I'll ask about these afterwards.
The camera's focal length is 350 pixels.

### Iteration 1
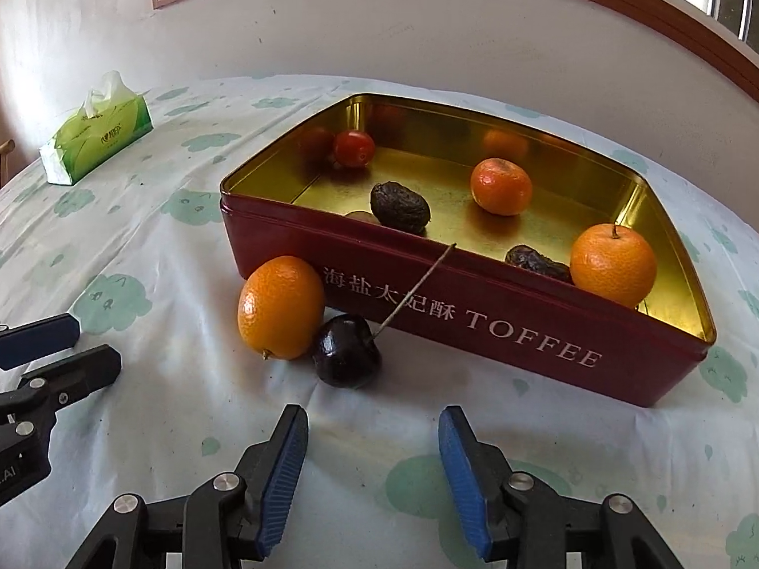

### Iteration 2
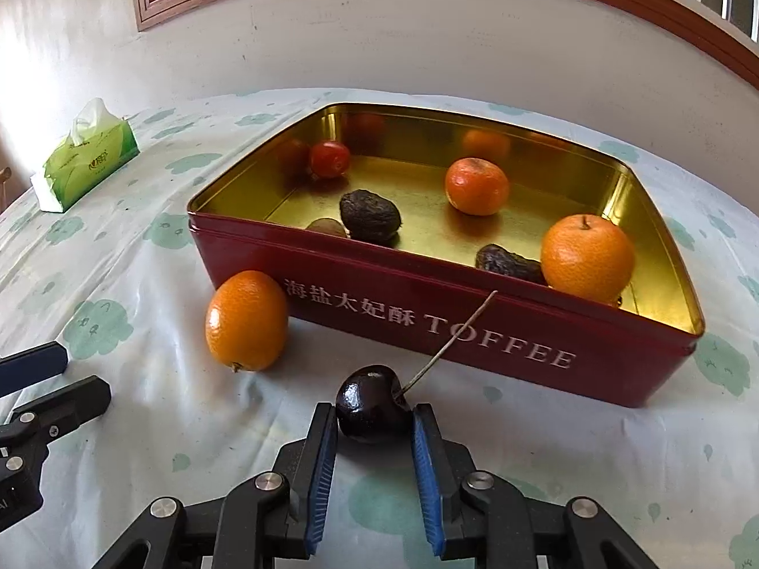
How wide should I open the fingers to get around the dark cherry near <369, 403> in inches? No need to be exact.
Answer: 1 inch.
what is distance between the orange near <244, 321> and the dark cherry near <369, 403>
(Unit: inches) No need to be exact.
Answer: 2 inches.
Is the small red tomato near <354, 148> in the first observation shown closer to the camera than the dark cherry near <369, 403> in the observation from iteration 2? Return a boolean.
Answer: False
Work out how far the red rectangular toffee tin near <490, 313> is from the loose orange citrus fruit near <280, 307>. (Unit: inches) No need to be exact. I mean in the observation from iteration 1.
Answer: 3 inches.
